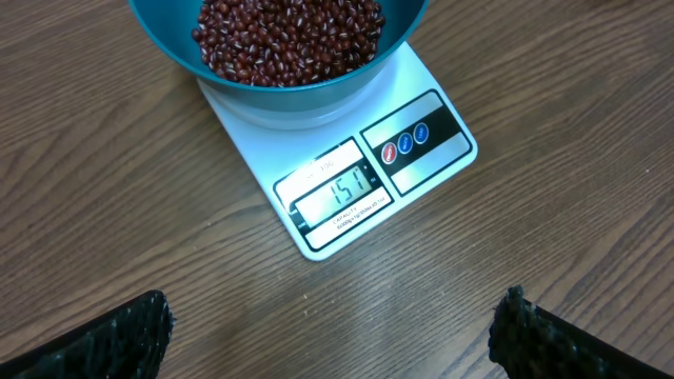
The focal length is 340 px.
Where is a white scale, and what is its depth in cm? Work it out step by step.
Location: (350, 158)
Opposite edges: (255, 175), (427, 69)
Size in the image = √((427 − 255)² + (175 − 69)²) = 202 px
True size ≈ 15.0 cm
Distance from the camera = focal length × true size / size in the image = 340 × 15.0 / 202 = 25.2 cm
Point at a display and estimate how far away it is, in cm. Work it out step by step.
Location: (348, 187)
Opposite edges: (302, 215), (364, 177)
Size in the image = √((364 − 302)² + (215 − 177)²) = 73 px
True size ≈ 5.1 cm
Distance from the camera = focal length × true size / size in the image = 340 × 5.1 / 73 = 23.8 cm
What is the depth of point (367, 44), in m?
0.23
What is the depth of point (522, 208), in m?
0.26
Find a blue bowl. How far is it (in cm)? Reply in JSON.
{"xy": [166, 16], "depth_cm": 20.1}
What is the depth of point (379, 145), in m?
0.25
